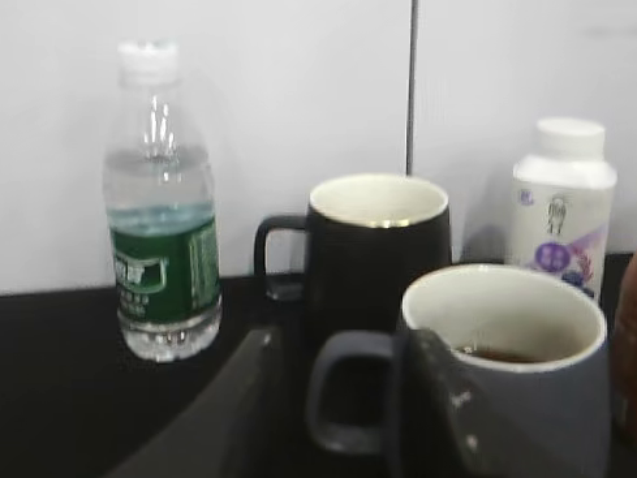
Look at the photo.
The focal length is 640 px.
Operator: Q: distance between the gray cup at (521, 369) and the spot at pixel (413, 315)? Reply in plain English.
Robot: It comes to 5.5 cm.
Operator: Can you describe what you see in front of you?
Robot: A clear water bottle with a green label, two dark mugs with pale insides, and a white bottle with purple markings stand on a dark surface. A pale wall is behind them, and part of a reddish-brown object shows at the right edge. My blurry dark gripper fingers are in the foreground.
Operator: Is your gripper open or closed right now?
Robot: My gripper is open, with its two fingers apart.
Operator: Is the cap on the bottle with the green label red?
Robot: No, it's white.
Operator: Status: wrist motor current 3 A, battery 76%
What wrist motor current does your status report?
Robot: 3 A
